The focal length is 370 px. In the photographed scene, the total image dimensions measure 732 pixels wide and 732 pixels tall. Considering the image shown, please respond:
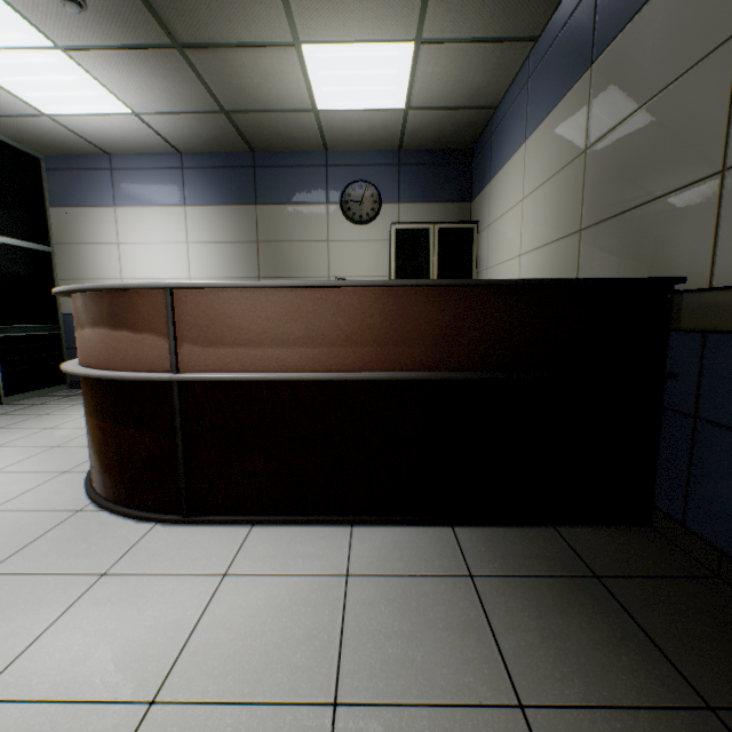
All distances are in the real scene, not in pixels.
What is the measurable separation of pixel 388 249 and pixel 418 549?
4314mm

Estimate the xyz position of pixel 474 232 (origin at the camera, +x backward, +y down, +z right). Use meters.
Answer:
(-4.61, -1.68, 1.36)

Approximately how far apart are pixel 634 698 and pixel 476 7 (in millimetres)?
3929

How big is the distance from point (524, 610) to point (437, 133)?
4.96 meters

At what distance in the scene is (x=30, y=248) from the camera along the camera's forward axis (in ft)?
16.1

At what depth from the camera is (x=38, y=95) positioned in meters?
3.71

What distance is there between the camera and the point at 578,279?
1.61 meters

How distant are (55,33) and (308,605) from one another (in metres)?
4.47

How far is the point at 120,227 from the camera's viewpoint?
205 inches

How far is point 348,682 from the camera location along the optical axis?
3.45 feet

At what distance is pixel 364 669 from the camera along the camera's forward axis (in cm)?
109

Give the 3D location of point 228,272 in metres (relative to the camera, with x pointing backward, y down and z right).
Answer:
(-5.26, -1.34, -1.98)

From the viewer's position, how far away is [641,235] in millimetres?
1895

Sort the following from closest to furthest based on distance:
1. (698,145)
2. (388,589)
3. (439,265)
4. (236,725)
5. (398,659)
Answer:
1. (236,725)
2. (398,659)
3. (388,589)
4. (698,145)
5. (439,265)

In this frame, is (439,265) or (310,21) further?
(439,265)

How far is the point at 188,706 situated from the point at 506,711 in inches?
33.6

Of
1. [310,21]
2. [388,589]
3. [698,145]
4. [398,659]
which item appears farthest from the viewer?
[310,21]

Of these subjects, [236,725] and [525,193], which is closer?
[236,725]

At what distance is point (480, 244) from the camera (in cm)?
466

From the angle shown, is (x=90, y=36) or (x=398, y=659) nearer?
(x=398, y=659)

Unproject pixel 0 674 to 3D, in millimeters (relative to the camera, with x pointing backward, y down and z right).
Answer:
(-1083, 912, -1081)

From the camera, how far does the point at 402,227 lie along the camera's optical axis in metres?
4.61

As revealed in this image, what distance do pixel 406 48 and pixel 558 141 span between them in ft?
5.04
